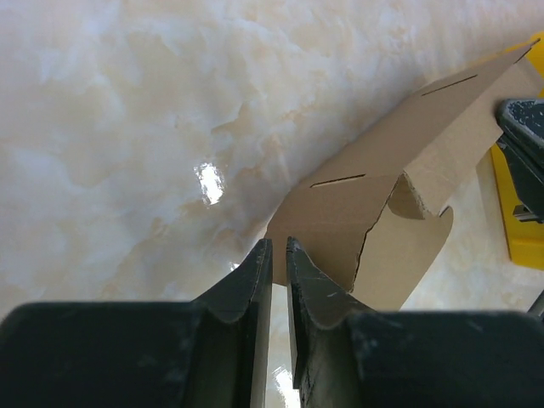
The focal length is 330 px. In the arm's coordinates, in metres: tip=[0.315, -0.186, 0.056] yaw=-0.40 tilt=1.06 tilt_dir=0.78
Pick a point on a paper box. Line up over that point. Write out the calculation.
Paper box: at (363, 214)
Where the gripper would land: (236, 243)
Offset right in the picture ≈ 0.017 m
Offset up in the picture ≈ 0.014 m
Picture right, in the arm's axes = (cos(yaw), sin(yaw)) = (cos(-0.40), sin(-0.40)) = (0.921, -0.389)
Picture up, in the arm's axes = (-sin(yaw), cos(yaw)) = (0.389, 0.921)
Move = offset right × picture right + offset up × picture up = 0.017 × (0.921, -0.389) + 0.014 × (0.389, 0.921) = (0.021, 0.006) m
Target = tip + move = (0.315, -0.186) + (0.021, 0.006) = (0.336, -0.180) m
Length of the move = √(0.021² + 0.006²) = 0.022 m
Lined up before the move (within 0.02 m)? 0.022 ≥ 0.02, so no
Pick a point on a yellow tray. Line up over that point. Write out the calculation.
Yellow tray: at (524, 235)
Where the gripper would land: (236, 243)
Offset right in the picture ≈ 0.326 m
Offset up in the picture ≈ -0.001 m
Picture right, in the arm's axes = (cos(yaw), sin(yaw)) = (cos(-0.40), sin(-0.40)) = (0.921, -0.389)
Picture up, in the arm's axes = (-sin(yaw), cos(yaw)) = (0.389, 0.921)
Move = offset right × picture right + offset up × picture up = 0.326 × (0.921, -0.389) + (-0.001) × (0.389, 0.921) = (0.300, -0.128) m
Target = tip + move = (0.315, -0.186) + (0.300, -0.128) = (0.615, -0.314) m
Length of the move = √(0.300² + (-0.128)²) = 0.326 m
Lined up before the move (within 0.02 m)? 0.326 ≥ 0.02, so no
